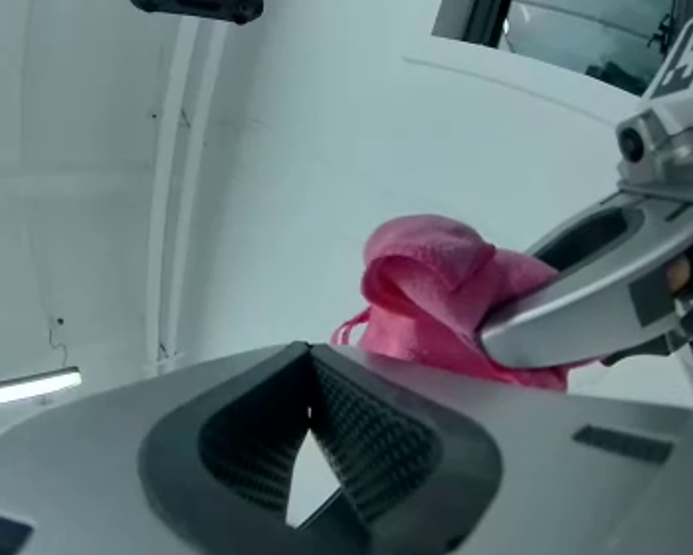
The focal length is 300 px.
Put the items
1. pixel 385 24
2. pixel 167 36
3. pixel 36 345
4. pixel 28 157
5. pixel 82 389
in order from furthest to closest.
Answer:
pixel 82 389 → pixel 36 345 → pixel 167 36 → pixel 28 157 → pixel 385 24

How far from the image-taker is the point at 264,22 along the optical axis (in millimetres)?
1233

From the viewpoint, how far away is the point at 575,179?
0.777 metres

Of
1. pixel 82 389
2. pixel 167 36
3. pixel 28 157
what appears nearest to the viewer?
pixel 28 157

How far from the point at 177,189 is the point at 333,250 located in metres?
1.020

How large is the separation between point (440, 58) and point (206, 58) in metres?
1.138

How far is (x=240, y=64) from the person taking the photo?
4.667 ft

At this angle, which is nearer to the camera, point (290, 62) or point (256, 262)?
point (290, 62)

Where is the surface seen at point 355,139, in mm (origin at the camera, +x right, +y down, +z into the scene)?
(50, -569, 1164)

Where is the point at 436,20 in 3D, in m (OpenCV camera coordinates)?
(0.359, -0.872, 0.805)

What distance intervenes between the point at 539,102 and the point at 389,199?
0.631 metres

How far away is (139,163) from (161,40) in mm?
900

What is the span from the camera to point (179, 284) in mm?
1939

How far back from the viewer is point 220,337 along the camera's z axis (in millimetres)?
2322

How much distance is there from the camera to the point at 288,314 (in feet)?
5.667

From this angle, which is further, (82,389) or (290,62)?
(82,389)

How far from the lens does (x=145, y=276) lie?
2.311 meters

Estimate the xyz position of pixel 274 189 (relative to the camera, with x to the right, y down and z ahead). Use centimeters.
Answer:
(-38.7, -47.0, 153.0)

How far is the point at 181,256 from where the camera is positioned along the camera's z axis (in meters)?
1.800

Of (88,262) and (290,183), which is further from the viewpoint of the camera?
(88,262)

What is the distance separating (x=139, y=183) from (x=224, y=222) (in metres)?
0.763

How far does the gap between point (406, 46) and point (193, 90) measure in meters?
1.120

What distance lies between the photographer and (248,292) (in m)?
1.917
